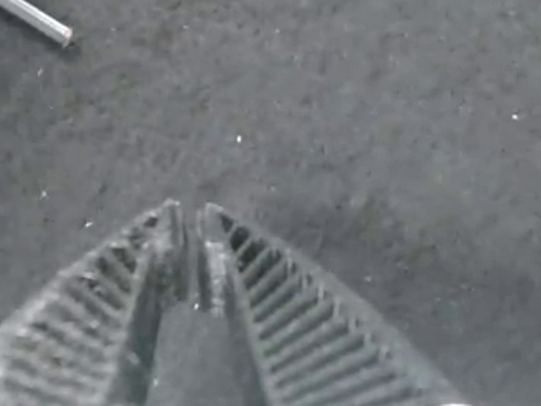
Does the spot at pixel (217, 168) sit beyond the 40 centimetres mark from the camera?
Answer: nope
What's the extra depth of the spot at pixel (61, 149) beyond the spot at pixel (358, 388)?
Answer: Roughly 6.1 centimetres farther from the camera.
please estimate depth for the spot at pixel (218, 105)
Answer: 15.6 centimetres.
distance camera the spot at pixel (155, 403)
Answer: 15.2 centimetres, roughly.
